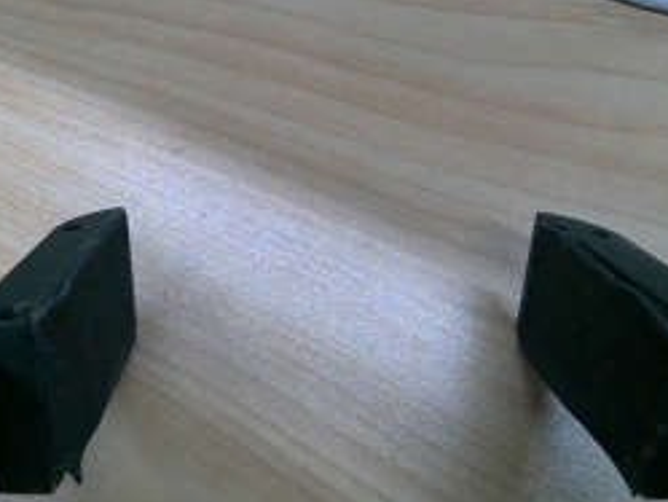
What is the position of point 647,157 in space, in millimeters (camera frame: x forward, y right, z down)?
(129, 66, -20)

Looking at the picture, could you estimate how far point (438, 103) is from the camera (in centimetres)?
13.1

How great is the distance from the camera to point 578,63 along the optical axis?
0.459 feet

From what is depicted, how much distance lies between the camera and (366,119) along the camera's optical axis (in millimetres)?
128

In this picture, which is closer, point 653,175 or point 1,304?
point 1,304

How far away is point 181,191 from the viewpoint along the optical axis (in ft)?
0.38

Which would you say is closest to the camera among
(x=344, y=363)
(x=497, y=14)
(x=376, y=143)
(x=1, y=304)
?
(x=1, y=304)

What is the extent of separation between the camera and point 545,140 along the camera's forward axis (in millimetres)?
129

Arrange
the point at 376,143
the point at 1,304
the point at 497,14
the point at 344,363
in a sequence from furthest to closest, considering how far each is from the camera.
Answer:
the point at 497,14
the point at 376,143
the point at 344,363
the point at 1,304

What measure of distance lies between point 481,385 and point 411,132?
0.179ft

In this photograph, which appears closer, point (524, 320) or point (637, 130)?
point (524, 320)

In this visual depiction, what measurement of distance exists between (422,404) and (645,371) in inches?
1.54

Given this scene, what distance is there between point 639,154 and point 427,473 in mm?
82

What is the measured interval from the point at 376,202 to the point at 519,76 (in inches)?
1.93

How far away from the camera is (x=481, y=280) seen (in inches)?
4.44

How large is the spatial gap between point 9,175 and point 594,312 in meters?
0.11

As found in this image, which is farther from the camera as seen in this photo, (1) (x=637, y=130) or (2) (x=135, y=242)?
(1) (x=637, y=130)

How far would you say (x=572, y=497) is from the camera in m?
0.10

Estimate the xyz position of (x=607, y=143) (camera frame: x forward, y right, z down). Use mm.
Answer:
(130, 58, -23)

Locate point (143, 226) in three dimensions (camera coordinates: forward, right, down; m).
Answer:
(0.112, -0.037, -0.005)

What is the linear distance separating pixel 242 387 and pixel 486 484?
0.139 feet

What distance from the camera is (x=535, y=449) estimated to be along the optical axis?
100 mm

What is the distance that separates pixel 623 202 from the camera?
0.405ft
